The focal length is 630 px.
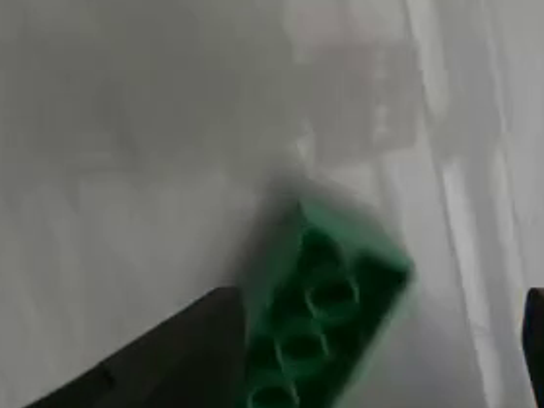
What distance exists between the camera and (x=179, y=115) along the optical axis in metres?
0.162

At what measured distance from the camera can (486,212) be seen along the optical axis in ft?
0.583

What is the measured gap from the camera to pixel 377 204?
17.4 cm

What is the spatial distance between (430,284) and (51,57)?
11.9 cm

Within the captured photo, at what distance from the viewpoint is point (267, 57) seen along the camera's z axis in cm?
15.9

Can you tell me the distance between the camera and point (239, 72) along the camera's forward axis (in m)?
0.159

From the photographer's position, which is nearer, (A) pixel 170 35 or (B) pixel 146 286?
(A) pixel 170 35

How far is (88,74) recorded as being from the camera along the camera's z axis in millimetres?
157

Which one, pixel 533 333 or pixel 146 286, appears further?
pixel 146 286

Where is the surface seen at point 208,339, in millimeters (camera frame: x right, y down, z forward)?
(-8, 18, 83)

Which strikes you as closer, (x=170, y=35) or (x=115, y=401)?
(x=115, y=401)

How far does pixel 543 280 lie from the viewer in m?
0.187

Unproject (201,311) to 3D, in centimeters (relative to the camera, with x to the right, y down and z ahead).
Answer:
(-1.0, 1.6, 9.3)

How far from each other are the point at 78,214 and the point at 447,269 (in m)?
0.104

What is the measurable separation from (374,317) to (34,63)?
0.104m

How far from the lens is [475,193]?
6.91 inches

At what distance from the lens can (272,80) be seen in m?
0.161

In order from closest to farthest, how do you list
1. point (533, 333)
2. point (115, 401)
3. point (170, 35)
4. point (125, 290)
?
point (115, 401) → point (533, 333) → point (170, 35) → point (125, 290)

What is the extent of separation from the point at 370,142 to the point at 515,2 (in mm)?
52

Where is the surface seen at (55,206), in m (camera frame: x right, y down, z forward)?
(-0.055, 0.001, 0.167)

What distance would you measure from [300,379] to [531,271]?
0.078 meters

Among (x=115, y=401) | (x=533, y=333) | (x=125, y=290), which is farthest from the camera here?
(x=125, y=290)

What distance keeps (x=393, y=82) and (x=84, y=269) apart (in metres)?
0.096
